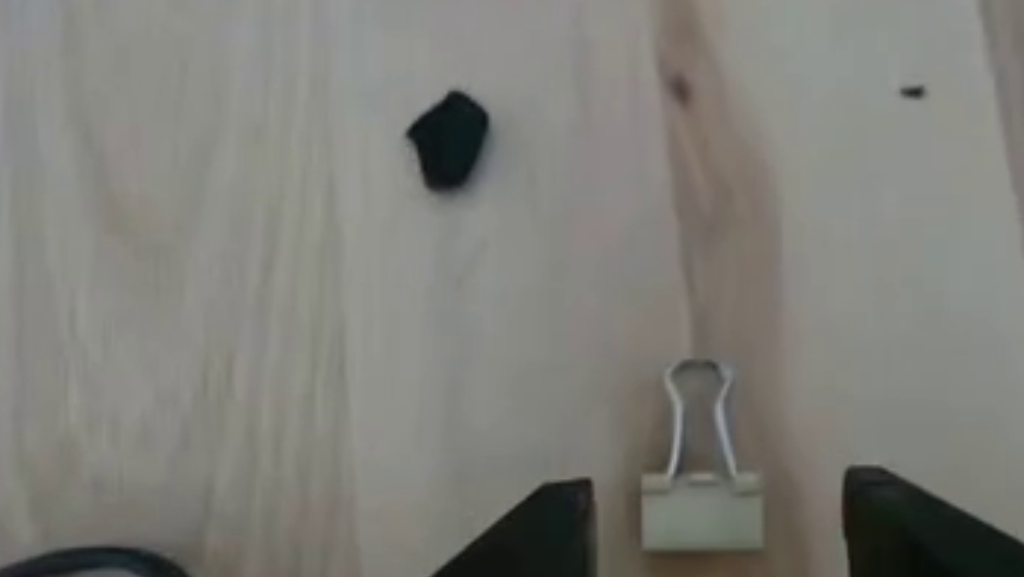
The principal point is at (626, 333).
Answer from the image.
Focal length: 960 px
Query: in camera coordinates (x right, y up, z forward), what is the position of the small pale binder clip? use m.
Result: 0.011, -0.023, 0.132
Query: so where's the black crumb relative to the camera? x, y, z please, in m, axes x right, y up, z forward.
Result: -0.025, 0.028, 0.136
